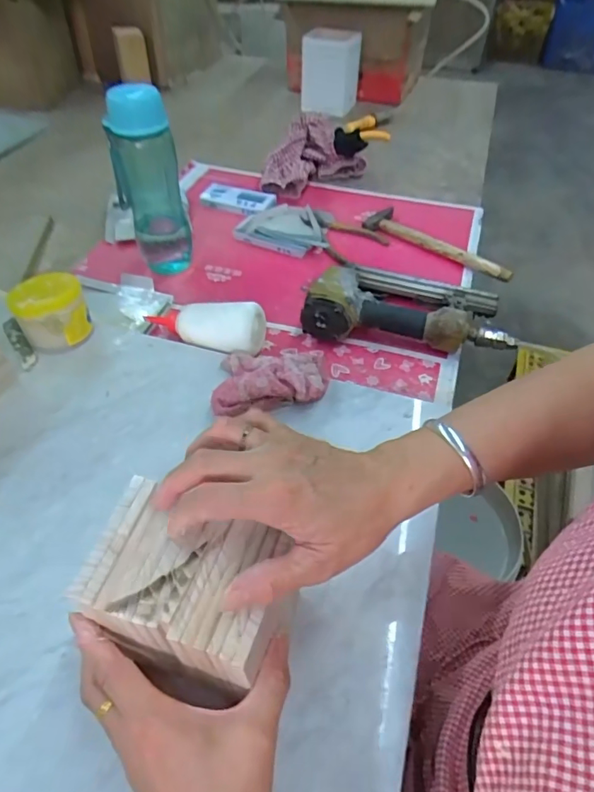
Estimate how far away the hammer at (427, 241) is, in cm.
77.3
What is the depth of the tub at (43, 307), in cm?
58.5
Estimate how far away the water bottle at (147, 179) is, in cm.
66.8
